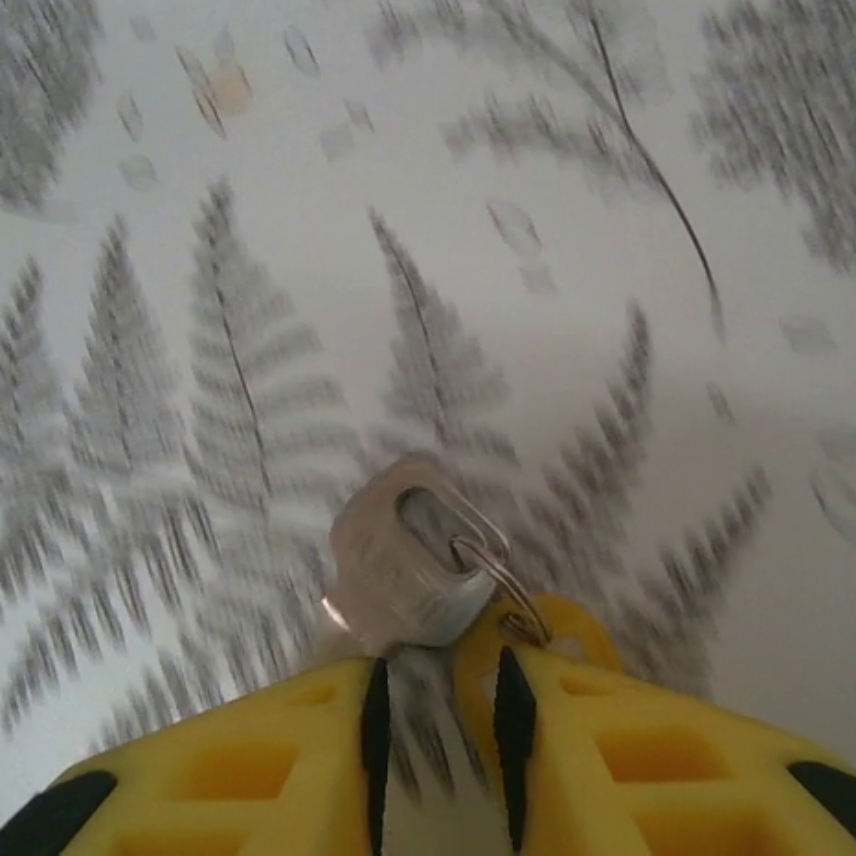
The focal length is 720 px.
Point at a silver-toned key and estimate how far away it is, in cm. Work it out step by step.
Position in the image: (399, 594)
Opposite edges: (334, 553), (484, 570)
Apparent size = √((484 − 334)² + (570 − 553)²) = 151 px
True size ≈ 2.2 cm
Depth = focal length × true size / apparent size = 720 × 2.2 / 151 = 10.5 cm
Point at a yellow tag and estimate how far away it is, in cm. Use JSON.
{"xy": [583, 640], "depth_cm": 9.3}
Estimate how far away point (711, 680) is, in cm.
9.0
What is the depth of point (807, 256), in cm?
9.8
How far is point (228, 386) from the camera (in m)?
0.113
